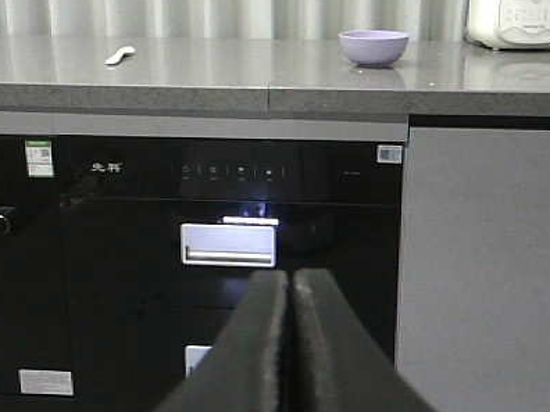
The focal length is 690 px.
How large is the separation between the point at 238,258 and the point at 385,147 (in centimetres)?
32.5

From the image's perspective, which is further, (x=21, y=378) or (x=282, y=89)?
(x=21, y=378)

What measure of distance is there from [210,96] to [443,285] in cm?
51.3

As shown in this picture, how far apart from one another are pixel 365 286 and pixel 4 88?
693 mm

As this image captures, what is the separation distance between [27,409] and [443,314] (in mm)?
808

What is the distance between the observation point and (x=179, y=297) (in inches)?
49.73

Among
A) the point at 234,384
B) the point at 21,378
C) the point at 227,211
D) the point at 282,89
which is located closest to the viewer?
the point at 234,384

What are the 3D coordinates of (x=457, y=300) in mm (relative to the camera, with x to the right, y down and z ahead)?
(316, 163, 1210)

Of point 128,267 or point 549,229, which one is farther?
point 128,267

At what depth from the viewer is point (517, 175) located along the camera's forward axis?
1.11m

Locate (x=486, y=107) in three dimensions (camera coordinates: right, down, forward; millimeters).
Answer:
(332, -154, 1068)

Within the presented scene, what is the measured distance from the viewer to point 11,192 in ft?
3.99

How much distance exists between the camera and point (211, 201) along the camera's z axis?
1.19m

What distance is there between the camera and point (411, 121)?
110.3 centimetres

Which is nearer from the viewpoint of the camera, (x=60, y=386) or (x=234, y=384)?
(x=234, y=384)

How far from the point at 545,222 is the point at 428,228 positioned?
7.44 inches

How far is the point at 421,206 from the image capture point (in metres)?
1.15

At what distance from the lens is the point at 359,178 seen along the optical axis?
1.15 m

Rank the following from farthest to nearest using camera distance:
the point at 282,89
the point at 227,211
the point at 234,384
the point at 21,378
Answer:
1. the point at 21,378
2. the point at 227,211
3. the point at 282,89
4. the point at 234,384

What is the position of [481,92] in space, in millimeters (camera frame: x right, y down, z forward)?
(322, -178, 1063)

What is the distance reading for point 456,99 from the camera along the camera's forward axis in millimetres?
1067

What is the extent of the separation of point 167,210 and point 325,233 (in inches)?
10.87

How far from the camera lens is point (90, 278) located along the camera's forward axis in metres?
1.26
